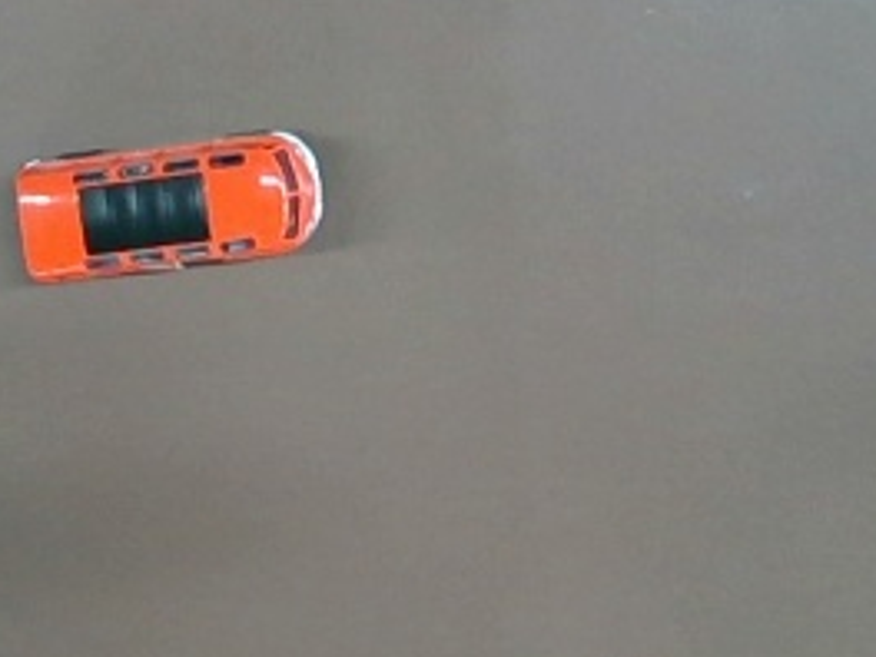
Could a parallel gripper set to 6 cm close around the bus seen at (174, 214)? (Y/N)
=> Y
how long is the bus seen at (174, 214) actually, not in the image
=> Approximately 11.8 cm.
